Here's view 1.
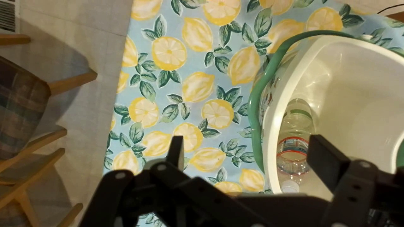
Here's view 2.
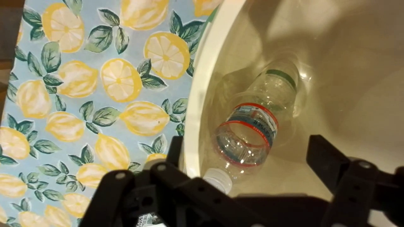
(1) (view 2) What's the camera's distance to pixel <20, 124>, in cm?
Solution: 47.8 centimetres
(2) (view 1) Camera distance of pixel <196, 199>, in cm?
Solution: 8.5 centimetres
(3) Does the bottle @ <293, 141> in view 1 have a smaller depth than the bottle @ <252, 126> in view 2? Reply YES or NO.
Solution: NO
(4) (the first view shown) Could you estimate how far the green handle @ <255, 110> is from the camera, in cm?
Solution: 48.7 centimetres
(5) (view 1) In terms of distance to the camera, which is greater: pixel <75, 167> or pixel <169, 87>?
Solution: Pixel <75, 167>
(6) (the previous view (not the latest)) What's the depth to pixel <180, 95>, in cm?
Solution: 56.2 centimetres
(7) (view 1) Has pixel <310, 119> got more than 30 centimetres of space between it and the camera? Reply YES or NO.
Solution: YES
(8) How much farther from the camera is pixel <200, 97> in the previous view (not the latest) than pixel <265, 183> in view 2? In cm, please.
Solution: 27.3 centimetres
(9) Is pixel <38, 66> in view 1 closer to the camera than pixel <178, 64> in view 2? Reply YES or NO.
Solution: NO
